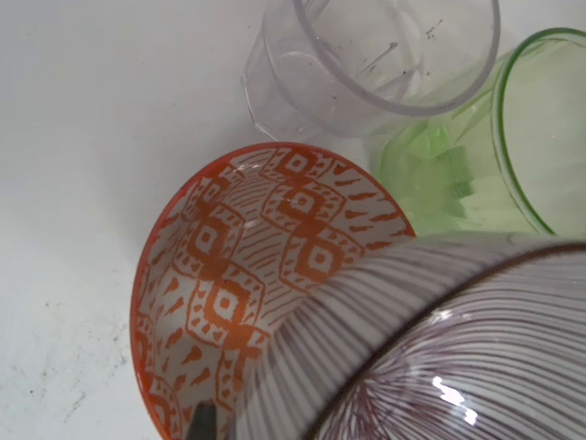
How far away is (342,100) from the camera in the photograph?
14.0 cm

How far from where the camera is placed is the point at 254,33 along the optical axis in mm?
219

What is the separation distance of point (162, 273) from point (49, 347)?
6.4 centimetres

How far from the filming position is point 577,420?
12.0cm

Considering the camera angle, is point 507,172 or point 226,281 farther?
point 226,281

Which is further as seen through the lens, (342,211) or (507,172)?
(342,211)

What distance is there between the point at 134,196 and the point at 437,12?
0.15 metres

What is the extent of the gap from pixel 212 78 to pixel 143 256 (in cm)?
11.1

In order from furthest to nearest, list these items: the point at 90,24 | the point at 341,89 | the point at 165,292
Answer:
the point at 90,24, the point at 165,292, the point at 341,89

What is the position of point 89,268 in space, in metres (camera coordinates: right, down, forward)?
(-0.093, 0.020, 0.176)

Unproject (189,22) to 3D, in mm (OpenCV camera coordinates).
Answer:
(-55, -98, 205)

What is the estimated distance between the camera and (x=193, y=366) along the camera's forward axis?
6.70 inches

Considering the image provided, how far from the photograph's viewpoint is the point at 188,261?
0.17 m

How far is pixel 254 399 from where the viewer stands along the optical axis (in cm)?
7.4

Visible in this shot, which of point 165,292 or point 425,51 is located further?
point 425,51

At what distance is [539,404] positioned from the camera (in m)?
0.12

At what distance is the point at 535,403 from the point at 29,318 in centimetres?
18.0

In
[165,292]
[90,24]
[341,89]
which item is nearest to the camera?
[341,89]

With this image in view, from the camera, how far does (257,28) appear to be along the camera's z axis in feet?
0.72

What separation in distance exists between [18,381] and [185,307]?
0.246ft

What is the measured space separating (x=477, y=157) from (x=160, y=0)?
6.49 inches

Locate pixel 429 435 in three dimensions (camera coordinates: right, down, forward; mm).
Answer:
(36, 55, 126)

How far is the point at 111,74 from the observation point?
0.19 m
